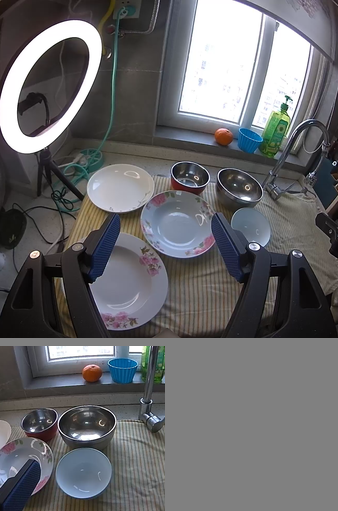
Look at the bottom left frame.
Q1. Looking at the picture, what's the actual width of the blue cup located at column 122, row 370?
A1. 9.4 centimetres

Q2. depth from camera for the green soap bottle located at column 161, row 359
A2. 52.3 centimetres

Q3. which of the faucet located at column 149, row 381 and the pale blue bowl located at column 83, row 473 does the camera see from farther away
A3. the faucet

